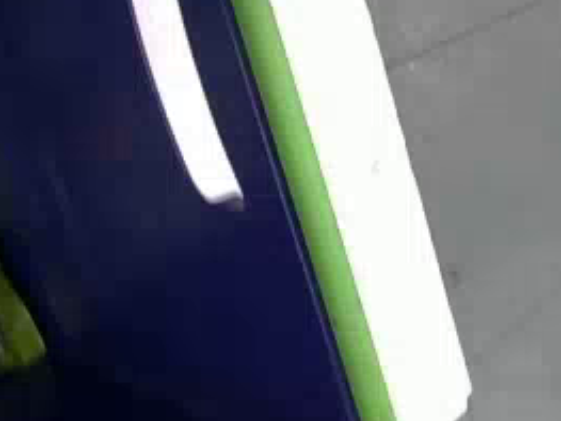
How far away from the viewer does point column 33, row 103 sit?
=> 17.2 in.
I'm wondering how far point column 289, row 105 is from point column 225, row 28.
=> 1.4 in.
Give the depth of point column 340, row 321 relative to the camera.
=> 13.0 in.
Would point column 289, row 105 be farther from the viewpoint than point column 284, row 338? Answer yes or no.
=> No.
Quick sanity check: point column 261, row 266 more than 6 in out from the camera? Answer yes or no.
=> Yes.
